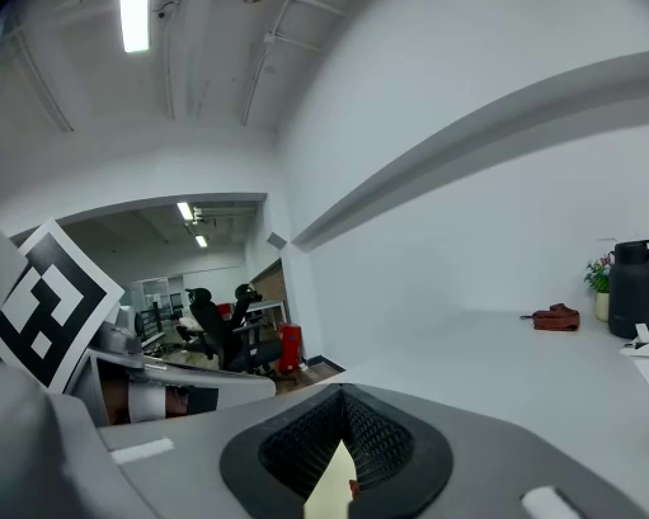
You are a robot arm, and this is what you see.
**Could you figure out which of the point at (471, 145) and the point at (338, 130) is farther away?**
point at (338, 130)

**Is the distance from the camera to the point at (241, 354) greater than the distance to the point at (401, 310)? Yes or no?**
Yes.

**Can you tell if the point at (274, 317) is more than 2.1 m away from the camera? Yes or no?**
Yes.

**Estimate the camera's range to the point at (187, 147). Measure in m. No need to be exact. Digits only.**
1.8

